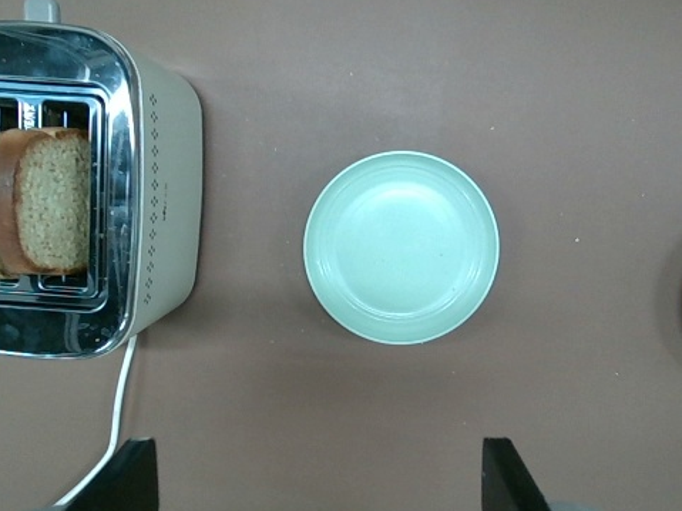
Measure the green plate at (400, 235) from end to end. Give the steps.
Physical size ≈ 19.8 cm
Edge pixels: (305, 247), (499, 247)
Apparent size = 499 - 305 = 194 px
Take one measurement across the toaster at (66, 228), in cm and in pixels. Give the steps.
Physical size ≈ 24.3 cm
Edge pixels: (66, 24), (66, 356)
Apparent size = 356 - 24 = 332 px
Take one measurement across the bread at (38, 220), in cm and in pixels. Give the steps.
Physical size ≈ 10.0 cm
Edge pixels: (38, 130), (38, 274)
Apparent size = 274 - 130 = 144 px
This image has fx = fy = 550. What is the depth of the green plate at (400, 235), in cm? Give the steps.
Depth = focal length * physical size / apparent size = 550 * 19.8 / 194 = 56.1 cm
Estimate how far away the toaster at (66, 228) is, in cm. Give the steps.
Depth = focal length * physical size / apparent size = 550 * 24.3 / 332 = 40.3 cm
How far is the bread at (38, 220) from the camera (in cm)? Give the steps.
Depth = focal length * physical size / apparent size = 550 * 10.0 / 144 = 38.2 cm
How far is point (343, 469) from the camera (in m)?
0.614
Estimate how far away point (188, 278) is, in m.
0.543
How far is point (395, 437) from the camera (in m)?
0.609
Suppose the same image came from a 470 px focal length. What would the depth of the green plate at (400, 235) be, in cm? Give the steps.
Depth = focal length * physical size / apparent size = 470 * 19.8 / 194 = 48.0 cm
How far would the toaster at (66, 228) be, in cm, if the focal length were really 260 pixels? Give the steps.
Depth = focal length * physical size / apparent size = 260 * 24.3 / 332 = 19.0 cm
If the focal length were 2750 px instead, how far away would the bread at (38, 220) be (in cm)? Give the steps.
Depth = focal length * physical size / apparent size = 2750 * 10.0 / 144 = 191.0 cm
